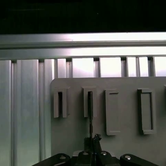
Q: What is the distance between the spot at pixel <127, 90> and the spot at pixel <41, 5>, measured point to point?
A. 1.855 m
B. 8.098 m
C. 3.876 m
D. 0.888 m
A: D
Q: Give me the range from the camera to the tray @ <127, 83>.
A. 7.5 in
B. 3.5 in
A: A
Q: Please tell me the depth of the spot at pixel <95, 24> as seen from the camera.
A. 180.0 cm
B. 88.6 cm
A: B
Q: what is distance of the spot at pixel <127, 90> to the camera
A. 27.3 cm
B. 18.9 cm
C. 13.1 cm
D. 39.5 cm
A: B
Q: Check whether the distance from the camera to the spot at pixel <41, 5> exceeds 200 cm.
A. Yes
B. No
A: B
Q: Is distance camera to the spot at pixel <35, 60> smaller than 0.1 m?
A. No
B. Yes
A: A
